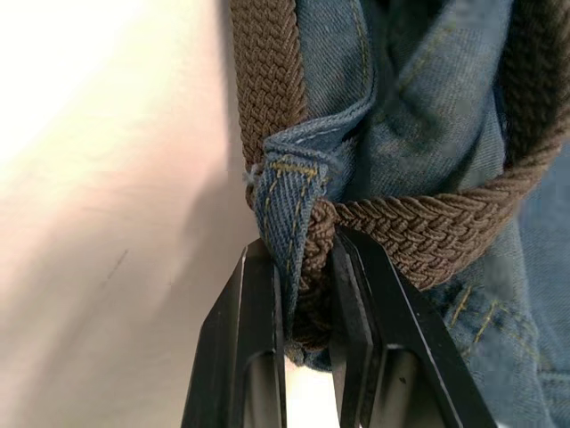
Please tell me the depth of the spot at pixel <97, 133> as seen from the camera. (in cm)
~12.3 cm
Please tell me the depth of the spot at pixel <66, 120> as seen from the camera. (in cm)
~12.1 cm
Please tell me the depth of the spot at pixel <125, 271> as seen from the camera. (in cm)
~11.5 cm
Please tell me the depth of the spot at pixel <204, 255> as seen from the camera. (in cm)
~12.2 cm
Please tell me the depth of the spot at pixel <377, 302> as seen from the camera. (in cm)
~6.2 cm
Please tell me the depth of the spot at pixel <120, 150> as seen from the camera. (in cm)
~12.4 cm
